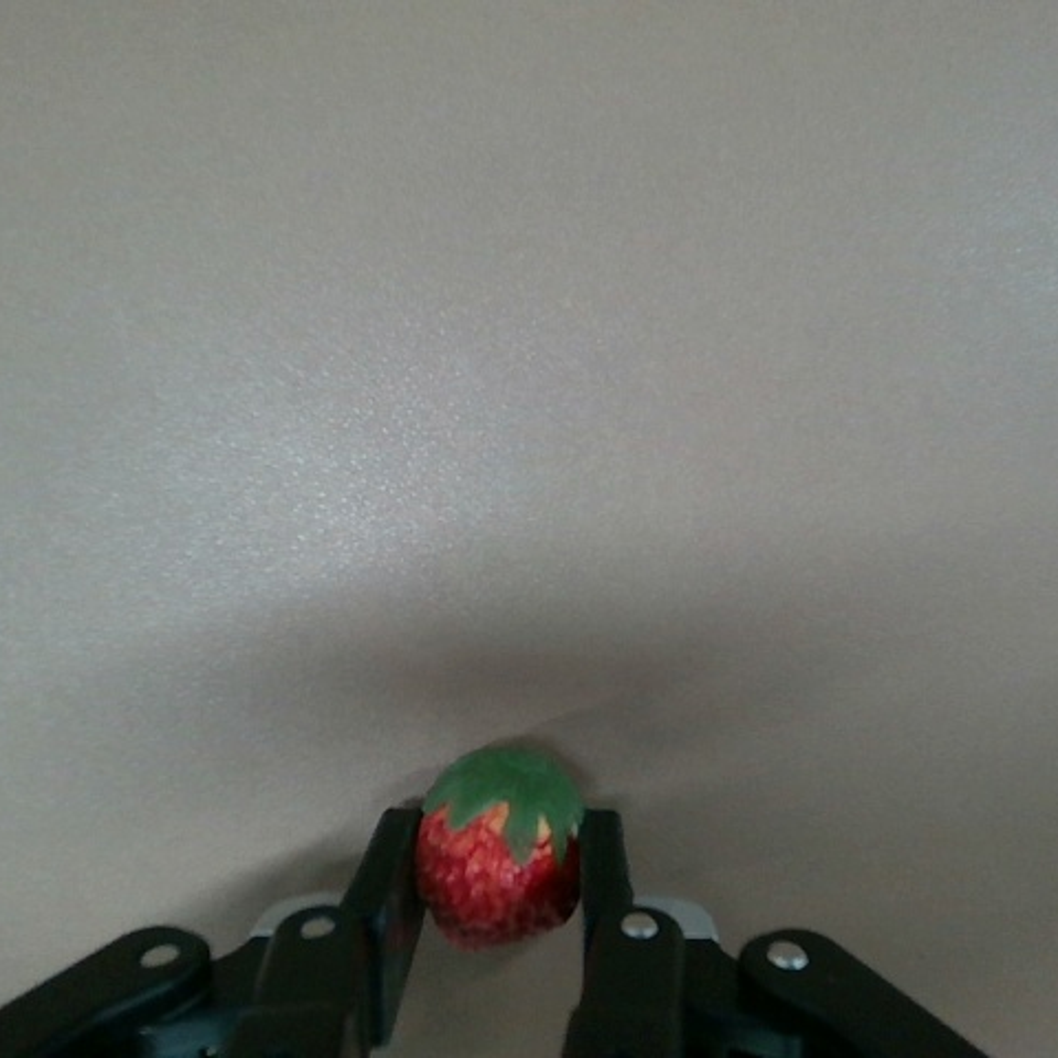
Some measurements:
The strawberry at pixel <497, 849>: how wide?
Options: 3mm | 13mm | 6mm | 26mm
26mm
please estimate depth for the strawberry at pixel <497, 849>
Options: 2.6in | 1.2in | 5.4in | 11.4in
5.4in
